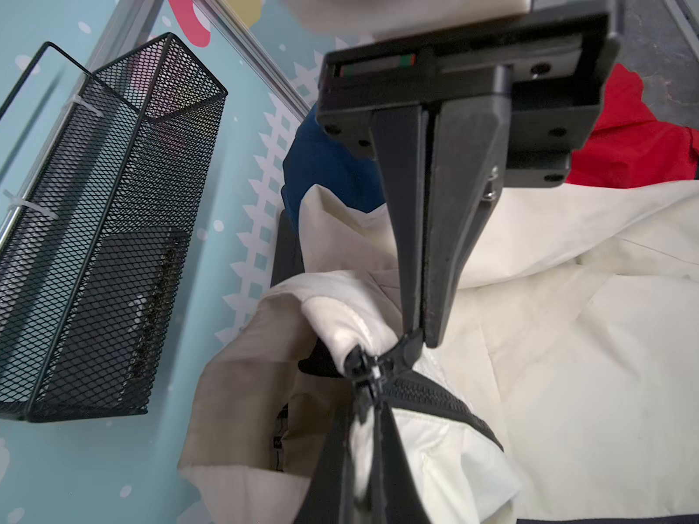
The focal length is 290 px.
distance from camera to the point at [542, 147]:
11.7 centimetres
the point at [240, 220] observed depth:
60.8 centimetres
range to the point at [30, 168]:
35.5 centimetres
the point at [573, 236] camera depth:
26.9 centimetres
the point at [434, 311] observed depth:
10.6 centimetres
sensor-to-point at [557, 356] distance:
30.3 centimetres
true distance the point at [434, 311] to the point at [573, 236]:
24.8 centimetres
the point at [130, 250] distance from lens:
26.9 centimetres
